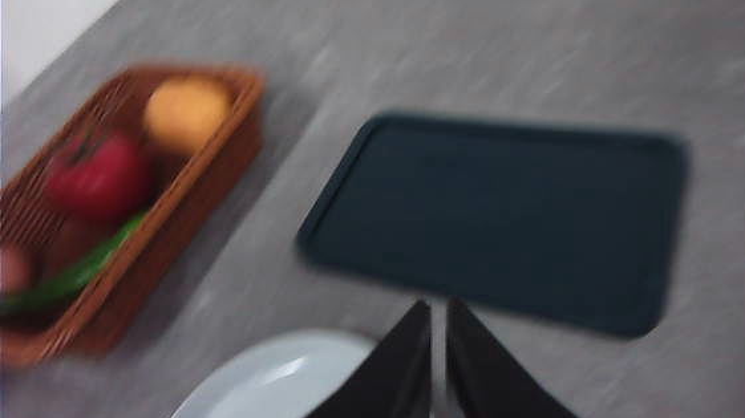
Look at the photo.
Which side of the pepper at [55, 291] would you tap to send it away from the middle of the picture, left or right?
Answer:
right
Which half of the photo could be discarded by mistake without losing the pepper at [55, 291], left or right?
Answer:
right
